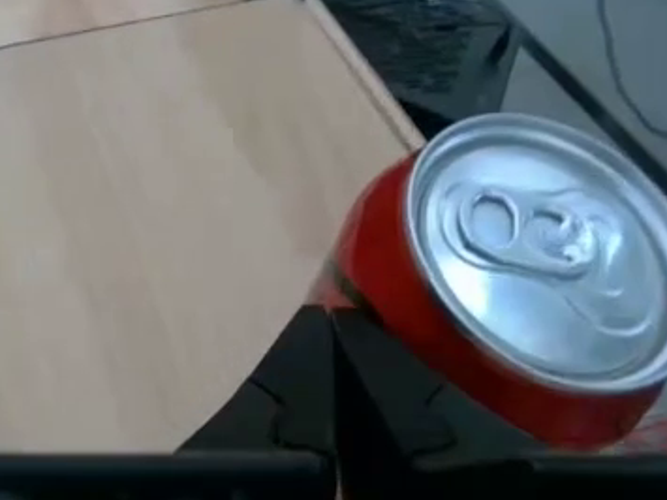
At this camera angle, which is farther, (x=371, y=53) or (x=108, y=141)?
(x=371, y=53)

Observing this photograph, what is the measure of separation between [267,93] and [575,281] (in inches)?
7.74

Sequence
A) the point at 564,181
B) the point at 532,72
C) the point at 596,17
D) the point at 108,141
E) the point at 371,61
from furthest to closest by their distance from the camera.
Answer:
1. the point at 596,17
2. the point at 532,72
3. the point at 371,61
4. the point at 108,141
5. the point at 564,181

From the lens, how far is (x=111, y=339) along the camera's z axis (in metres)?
0.199

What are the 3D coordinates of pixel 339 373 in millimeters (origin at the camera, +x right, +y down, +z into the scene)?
(1, 17, 86)

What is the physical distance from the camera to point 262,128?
26.3 cm

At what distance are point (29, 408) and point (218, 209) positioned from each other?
0.323 feet

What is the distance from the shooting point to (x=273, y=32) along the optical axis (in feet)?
0.971

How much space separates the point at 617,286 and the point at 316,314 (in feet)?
0.171

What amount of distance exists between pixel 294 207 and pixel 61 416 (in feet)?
0.379

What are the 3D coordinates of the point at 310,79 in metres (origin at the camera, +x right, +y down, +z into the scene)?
(-0.011, -0.080, 0.285)

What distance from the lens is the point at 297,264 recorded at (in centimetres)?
23.3

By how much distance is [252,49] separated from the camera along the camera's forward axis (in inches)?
11.29

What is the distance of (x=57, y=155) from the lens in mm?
230

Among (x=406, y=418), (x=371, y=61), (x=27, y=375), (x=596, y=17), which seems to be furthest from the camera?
(x=596, y=17)

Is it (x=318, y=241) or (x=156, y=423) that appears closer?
(x=156, y=423)

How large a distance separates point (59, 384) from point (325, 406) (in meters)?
0.147

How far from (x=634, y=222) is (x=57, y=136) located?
0.208 metres

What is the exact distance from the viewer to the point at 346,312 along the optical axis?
10.2 cm

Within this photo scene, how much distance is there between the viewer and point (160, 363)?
0.653 ft

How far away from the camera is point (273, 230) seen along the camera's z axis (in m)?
0.238

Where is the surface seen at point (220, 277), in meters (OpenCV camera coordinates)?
(-0.042, 0.010, 0.222)
